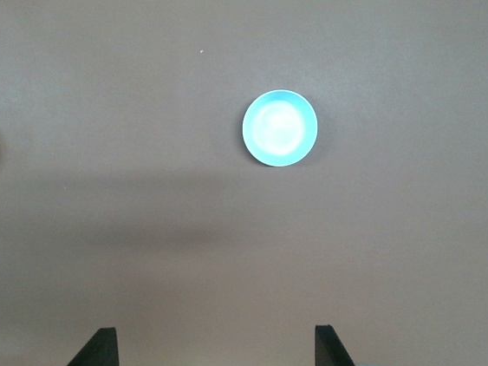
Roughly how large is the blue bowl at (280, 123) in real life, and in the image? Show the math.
True size ≈ 12.2 cm
Edges: (279, 90), (279, 166)
Size in pixels = 166 − 90 = 76 px
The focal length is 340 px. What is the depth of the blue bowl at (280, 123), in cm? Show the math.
Distance from the camera = focal length × true size / size in pixels = 340 × 12.2 / 76 = 54.6 cm
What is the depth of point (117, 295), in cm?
65.7
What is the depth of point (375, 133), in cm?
57.2
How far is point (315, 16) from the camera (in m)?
0.533
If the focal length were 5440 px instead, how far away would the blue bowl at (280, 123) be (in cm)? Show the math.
Distance from the camera = focal length × true size / size in pixels = 5440 × 12.2 / 76 = 873.3 cm
